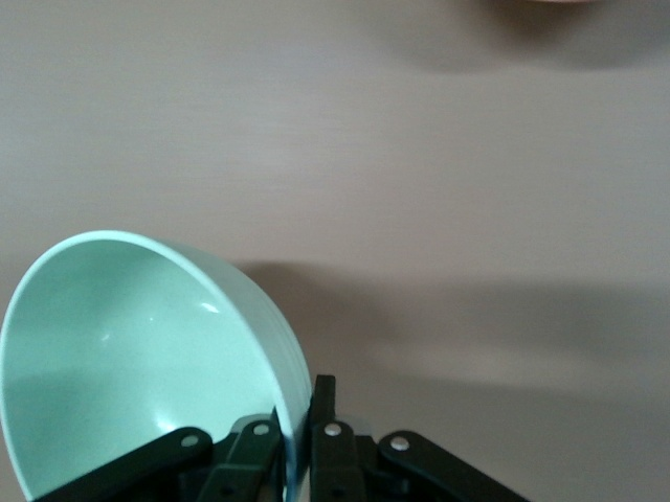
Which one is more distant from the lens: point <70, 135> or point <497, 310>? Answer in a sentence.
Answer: I'd go with point <70, 135>.
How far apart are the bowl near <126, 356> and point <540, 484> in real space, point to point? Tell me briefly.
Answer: About 0.212 metres, straight-line.
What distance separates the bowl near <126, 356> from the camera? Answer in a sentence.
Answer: Its depth is about 0.191 metres.
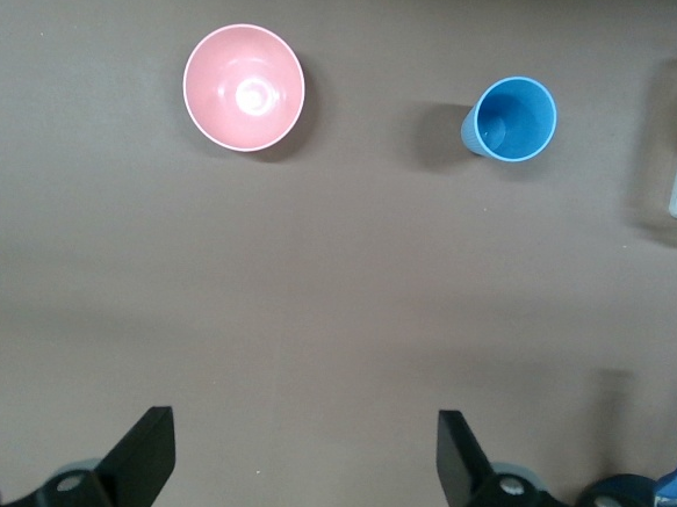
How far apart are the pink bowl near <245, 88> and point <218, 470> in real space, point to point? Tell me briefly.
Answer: About 0.515 metres, straight-line.
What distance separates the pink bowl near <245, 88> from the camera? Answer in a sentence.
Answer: Its depth is about 0.538 metres.
